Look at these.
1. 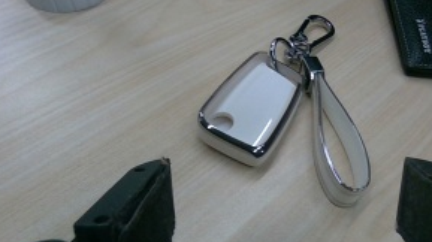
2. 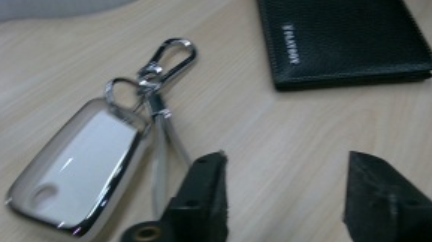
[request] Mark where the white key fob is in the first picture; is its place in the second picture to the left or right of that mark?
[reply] left
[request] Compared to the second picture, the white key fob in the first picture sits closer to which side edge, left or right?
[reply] right
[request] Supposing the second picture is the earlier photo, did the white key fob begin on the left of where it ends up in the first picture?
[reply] yes
